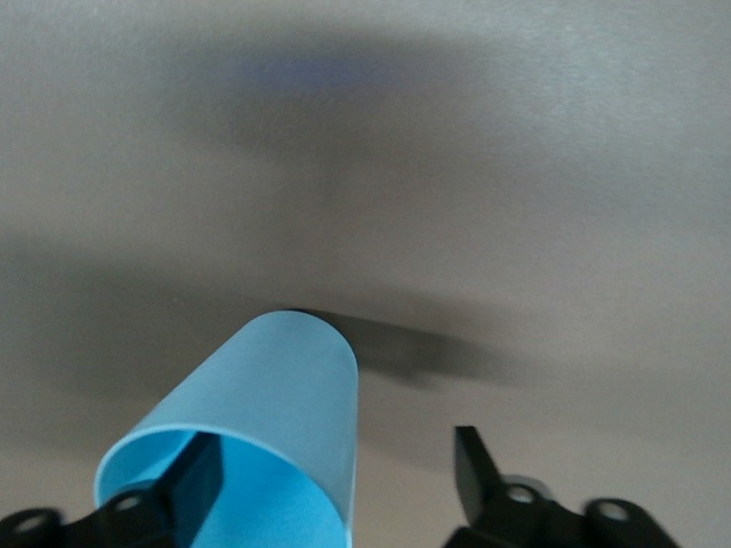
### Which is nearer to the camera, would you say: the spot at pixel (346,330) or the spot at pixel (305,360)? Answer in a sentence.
Weighing the spot at pixel (346,330) against the spot at pixel (305,360) for camera distance, the nearer is the spot at pixel (305,360).

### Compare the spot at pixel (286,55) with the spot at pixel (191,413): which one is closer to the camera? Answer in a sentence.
Of the spot at pixel (286,55) and the spot at pixel (191,413), the camera is closer to the spot at pixel (191,413).

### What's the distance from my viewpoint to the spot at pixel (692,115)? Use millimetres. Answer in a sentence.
The estimated depth of the spot at pixel (692,115) from the camera is 147 millimetres.

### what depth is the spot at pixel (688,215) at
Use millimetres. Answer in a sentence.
In camera coordinates, the spot at pixel (688,215) has a depth of 160 millimetres.

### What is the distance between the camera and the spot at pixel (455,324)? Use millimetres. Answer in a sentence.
The spot at pixel (455,324) has a depth from the camera of 190 millimetres.

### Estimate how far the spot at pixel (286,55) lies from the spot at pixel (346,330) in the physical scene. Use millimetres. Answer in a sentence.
Taking depth into account, the spot at pixel (346,330) and the spot at pixel (286,55) are 113 millimetres apart.

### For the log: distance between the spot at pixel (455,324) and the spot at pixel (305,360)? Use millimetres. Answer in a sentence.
The direct distance between the spot at pixel (455,324) and the spot at pixel (305,360) works out to 67 millimetres.

